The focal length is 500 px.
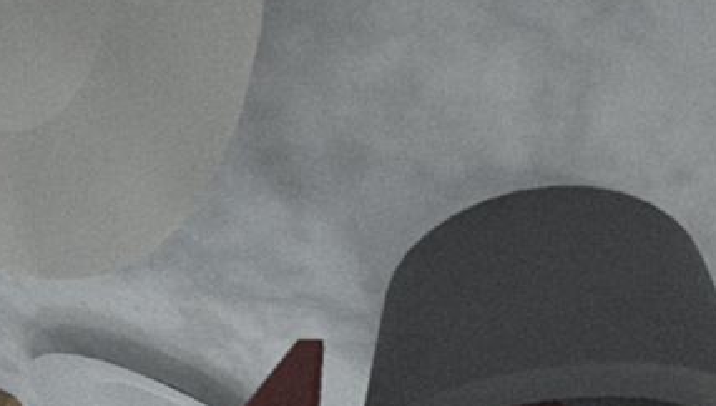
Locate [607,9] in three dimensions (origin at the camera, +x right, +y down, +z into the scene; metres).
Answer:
(0.046, -0.037, 0.081)

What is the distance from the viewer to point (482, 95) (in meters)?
0.097

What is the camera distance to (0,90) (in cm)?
11.1

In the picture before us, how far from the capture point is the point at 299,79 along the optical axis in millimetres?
102

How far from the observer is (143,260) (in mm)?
146

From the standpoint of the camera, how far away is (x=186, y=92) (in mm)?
88

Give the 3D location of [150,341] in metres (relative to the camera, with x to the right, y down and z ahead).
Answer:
(-0.080, 0.052, 0.175)

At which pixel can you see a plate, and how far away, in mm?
[63,35], 99 mm

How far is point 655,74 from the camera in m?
0.085

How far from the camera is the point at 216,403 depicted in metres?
0.194

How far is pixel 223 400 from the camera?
19.1 cm
